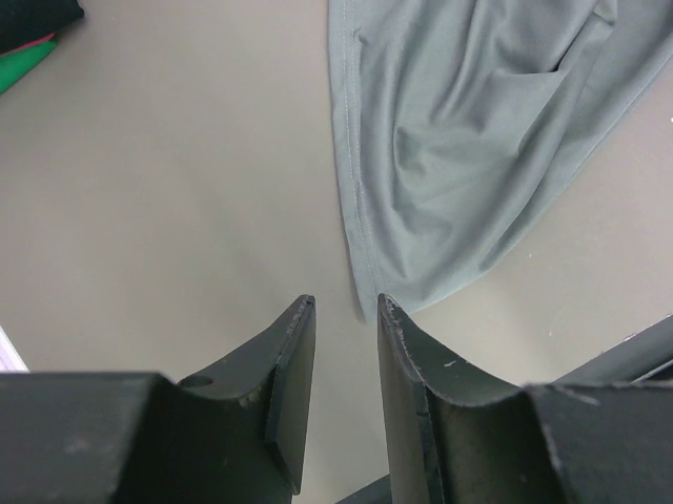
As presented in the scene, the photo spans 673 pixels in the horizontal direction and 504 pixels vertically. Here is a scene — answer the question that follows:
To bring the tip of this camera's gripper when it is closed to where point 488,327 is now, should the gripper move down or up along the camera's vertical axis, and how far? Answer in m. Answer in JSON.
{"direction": "down", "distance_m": 0.038}

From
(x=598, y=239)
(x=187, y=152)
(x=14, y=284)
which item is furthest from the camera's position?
(x=14, y=284)

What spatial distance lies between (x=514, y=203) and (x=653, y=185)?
0.327 feet

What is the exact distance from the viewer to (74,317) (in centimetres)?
35.0

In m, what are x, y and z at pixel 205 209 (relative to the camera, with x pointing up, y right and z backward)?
(0.035, -0.110, -0.331)

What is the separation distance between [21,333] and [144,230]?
0.150 metres

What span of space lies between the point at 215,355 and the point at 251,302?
0.055 meters

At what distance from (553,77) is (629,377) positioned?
227 mm

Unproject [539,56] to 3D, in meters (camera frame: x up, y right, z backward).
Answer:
(0.142, 0.143, -0.293)

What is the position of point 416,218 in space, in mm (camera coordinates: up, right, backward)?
(26, 57, -313)

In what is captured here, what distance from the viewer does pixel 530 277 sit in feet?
1.010

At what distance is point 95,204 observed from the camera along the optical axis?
341 mm

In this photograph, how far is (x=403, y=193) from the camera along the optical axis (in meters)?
0.313

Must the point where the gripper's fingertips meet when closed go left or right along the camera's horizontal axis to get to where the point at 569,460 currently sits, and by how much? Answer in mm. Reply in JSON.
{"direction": "right", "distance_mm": 16}

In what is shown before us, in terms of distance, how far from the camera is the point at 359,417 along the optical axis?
12.93 inches

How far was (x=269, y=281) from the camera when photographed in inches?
12.95

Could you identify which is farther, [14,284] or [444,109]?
[14,284]

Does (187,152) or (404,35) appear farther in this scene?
(187,152)

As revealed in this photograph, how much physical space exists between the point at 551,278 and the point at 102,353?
37.1cm

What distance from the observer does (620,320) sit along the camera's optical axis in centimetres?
30.3

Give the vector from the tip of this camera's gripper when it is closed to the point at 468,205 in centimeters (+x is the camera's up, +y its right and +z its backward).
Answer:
(5.5, 9.4, -15.9)

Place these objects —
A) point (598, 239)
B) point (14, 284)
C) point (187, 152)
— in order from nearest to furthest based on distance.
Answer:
point (598, 239), point (187, 152), point (14, 284)

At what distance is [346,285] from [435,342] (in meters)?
0.226

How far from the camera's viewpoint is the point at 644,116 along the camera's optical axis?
29.2 centimetres

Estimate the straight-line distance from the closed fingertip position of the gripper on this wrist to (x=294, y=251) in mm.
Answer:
181

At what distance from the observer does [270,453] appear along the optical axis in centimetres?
6.9

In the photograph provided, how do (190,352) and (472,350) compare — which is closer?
(472,350)
